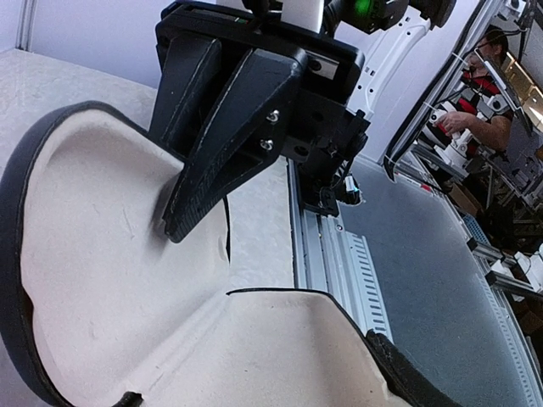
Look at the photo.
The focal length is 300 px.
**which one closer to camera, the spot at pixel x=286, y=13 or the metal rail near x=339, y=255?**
the spot at pixel x=286, y=13

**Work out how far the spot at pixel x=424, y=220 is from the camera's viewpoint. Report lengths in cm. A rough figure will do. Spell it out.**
sixty-three centimetres

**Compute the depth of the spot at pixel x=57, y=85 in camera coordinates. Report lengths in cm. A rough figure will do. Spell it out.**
forty-two centimetres

